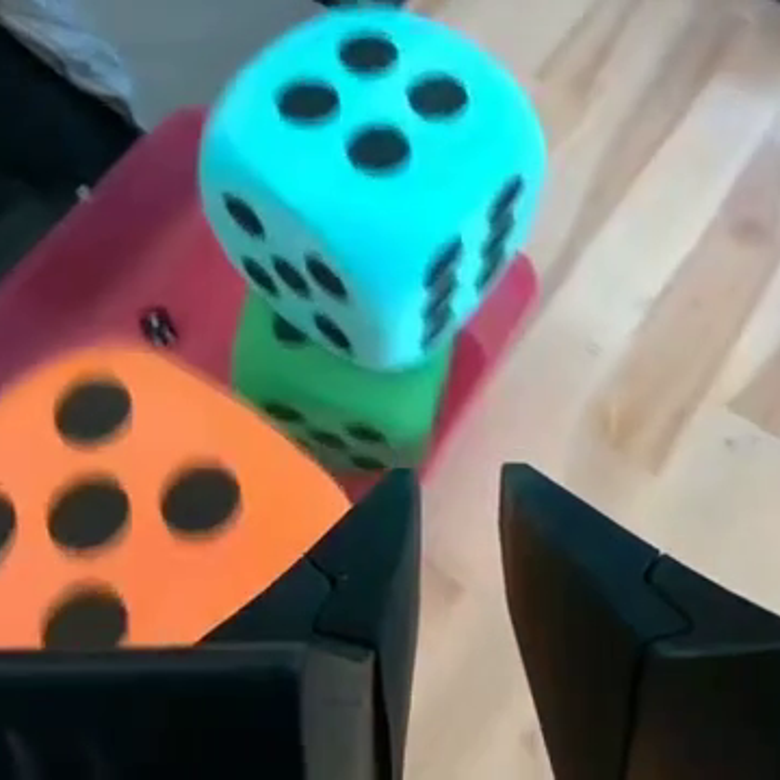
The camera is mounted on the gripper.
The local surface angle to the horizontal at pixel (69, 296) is 89°.
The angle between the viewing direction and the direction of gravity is 24°.
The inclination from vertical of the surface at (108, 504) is 89°.
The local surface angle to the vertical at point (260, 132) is 87°.
